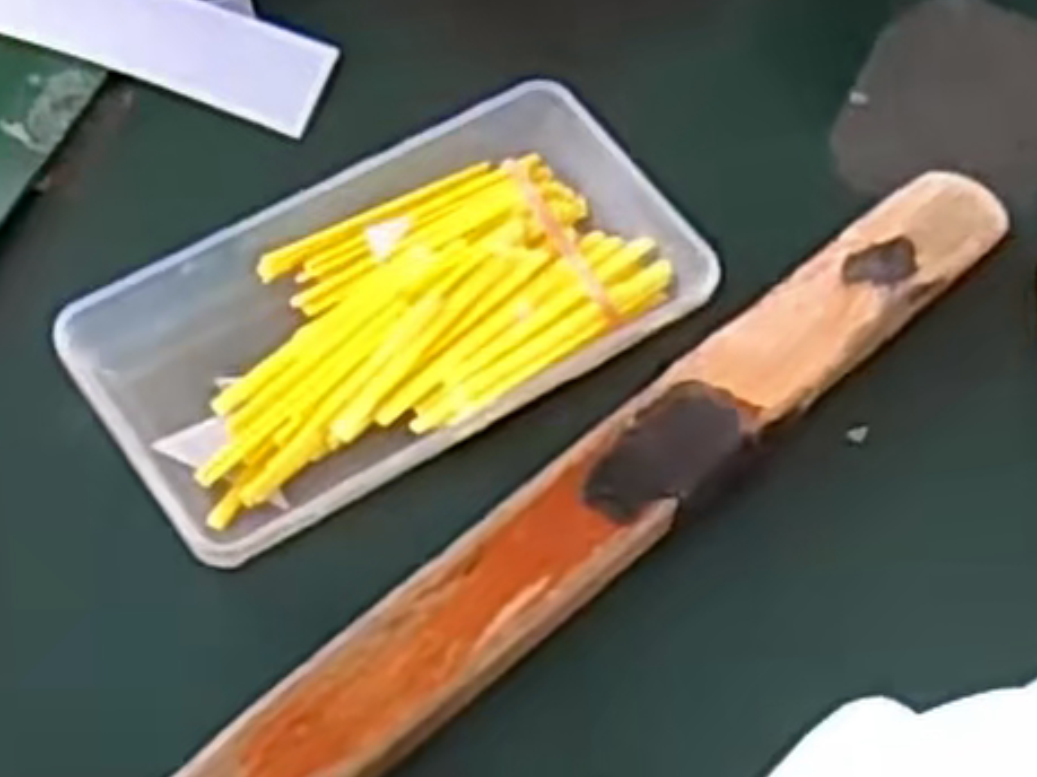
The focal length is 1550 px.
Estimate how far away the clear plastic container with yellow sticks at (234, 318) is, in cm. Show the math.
Edges: (125, 461), (643, 171)
Real size ≈ 14.9 cm
Size in the image = √((643 - 125)² + (461 - 171)²) = 594 px
Depth = focal length × real size / size in the image = 1550 × 14.9 / 594 = 38.9 cm
